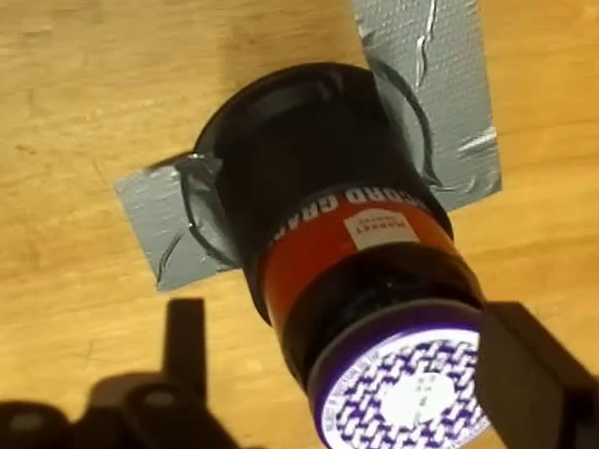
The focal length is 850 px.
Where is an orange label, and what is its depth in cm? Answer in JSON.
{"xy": [354, 218], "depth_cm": 28.8}
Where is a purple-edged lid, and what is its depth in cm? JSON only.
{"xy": [396, 406], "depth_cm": 26.9}
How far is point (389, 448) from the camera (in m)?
0.281
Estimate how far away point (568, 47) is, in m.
0.359
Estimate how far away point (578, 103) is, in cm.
37.8
